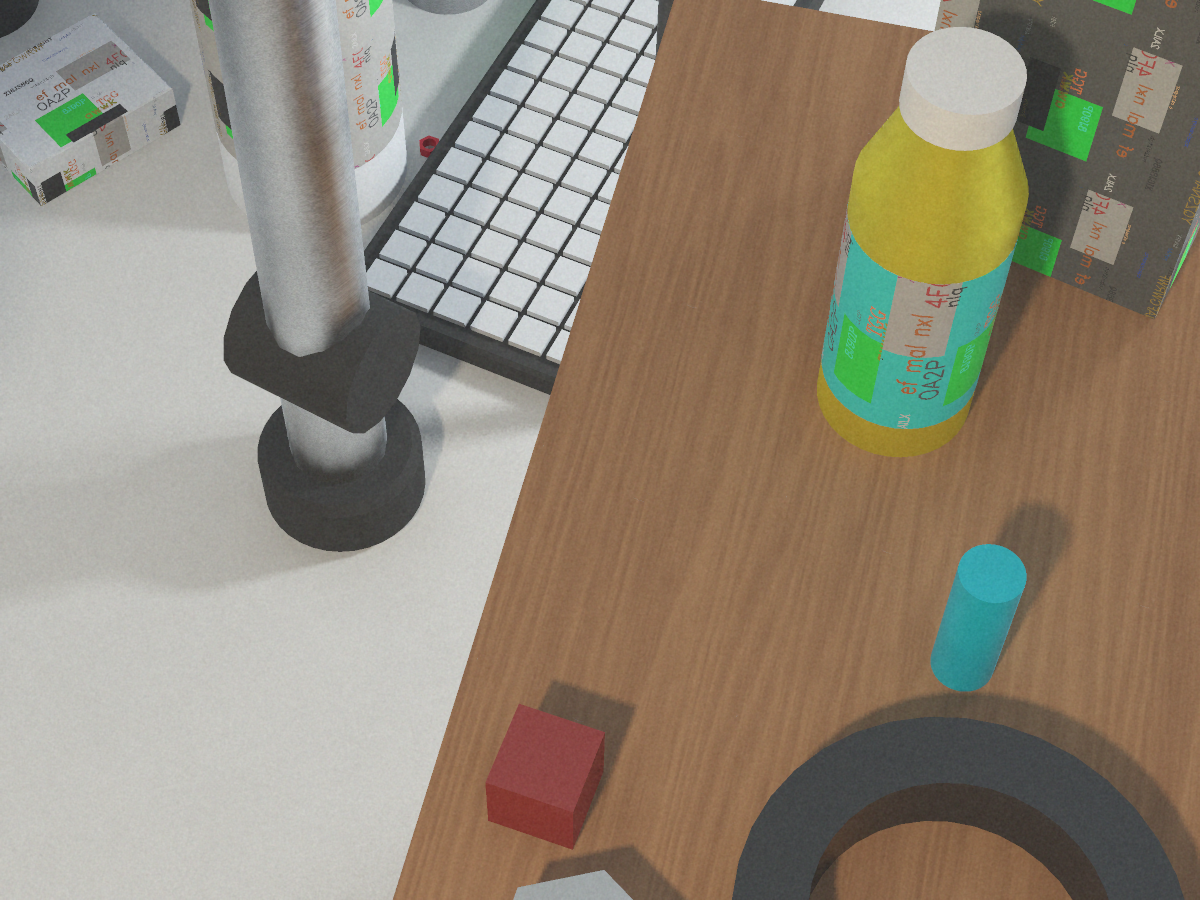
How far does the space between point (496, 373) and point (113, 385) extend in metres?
0.173

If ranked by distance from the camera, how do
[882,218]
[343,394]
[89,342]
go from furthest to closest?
1. [89,342]
2. [343,394]
3. [882,218]

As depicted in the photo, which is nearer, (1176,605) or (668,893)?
(668,893)

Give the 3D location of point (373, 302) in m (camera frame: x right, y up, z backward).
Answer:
(-0.088, 0.057, -0.806)

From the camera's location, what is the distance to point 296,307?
772 mm

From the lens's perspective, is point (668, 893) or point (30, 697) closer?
point (668, 893)

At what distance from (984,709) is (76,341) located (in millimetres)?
527

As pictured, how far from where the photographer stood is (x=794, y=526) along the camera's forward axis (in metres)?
0.606

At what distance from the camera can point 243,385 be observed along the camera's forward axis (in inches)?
37.03

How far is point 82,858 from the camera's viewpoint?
2.669 ft

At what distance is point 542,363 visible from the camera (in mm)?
933

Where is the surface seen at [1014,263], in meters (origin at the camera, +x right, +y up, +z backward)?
(0.132, 0.059, -0.662)

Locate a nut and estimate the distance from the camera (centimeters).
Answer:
[427,142], 102.0 centimeters

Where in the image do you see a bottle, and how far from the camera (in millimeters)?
(926,248), 540 millimeters

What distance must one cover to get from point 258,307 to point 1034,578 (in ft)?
1.120

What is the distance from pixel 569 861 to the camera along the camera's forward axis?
1.795ft

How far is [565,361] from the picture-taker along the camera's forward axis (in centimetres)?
63.8

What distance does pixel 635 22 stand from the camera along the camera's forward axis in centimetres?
105.2

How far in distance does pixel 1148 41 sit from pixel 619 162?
45.1cm
